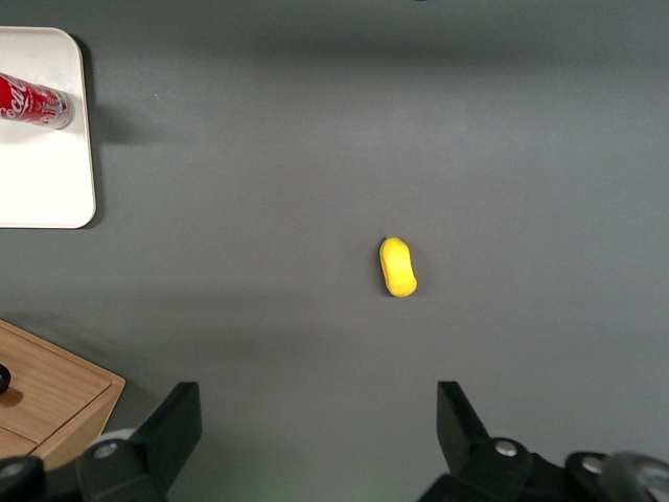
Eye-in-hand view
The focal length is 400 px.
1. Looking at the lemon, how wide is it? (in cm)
4.3 centimetres
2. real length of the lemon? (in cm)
8.9 centimetres
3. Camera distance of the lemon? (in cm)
56.4 centimetres
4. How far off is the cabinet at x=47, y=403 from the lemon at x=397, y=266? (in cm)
48.9 centimetres
